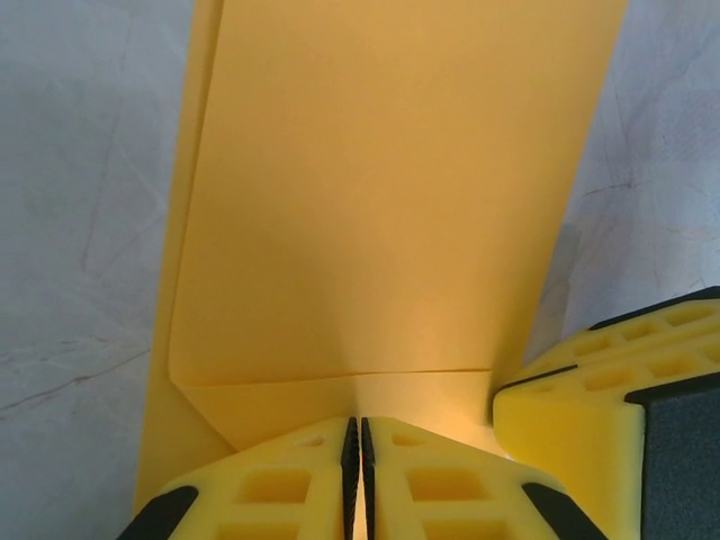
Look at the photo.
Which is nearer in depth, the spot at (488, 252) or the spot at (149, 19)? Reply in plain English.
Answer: Pretty sure it's the spot at (149, 19).
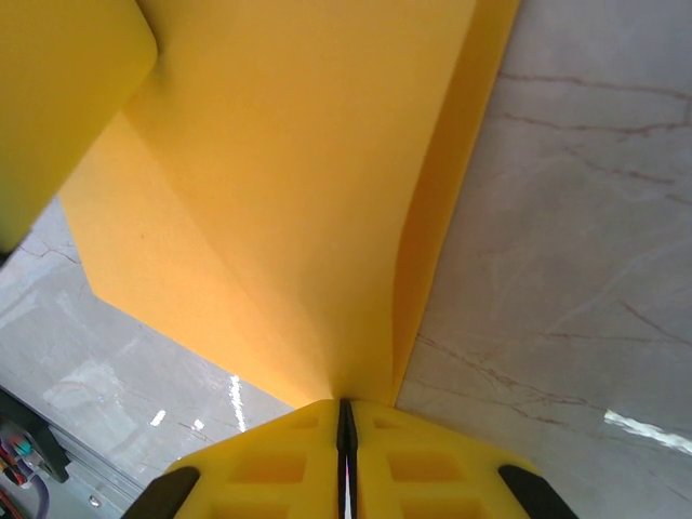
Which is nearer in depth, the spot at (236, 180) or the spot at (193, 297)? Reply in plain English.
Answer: Pretty sure it's the spot at (236, 180).
